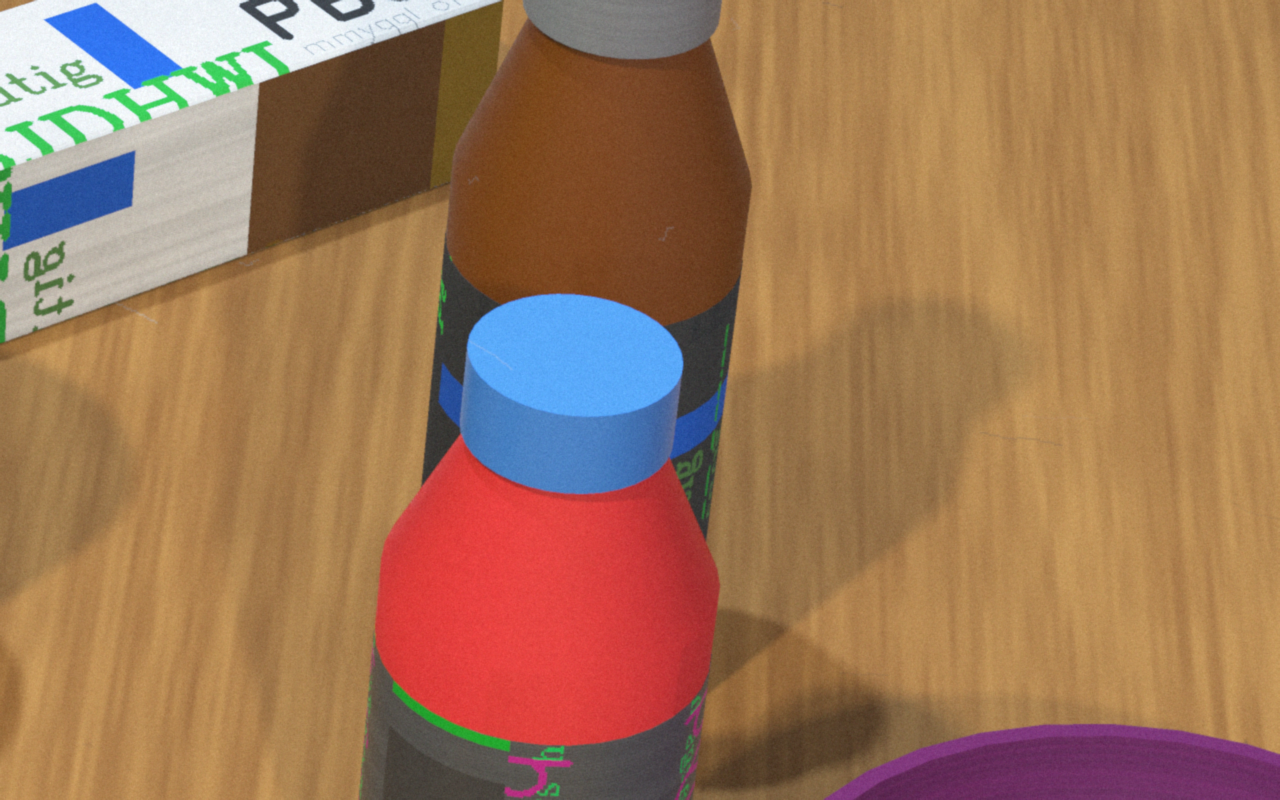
> Does pixel x=722, y=73 lie farther from the camera than the bottle at x=547, y=577? (Y/N)
Y
> Distance of pixel x=443, y=482 from the lens? Tell me briefly.
Somewhere near 800 mm.
> I'd like the distance from the camera to pixel x=381, y=40. Tell me briefly.
Depth: 1021 mm.
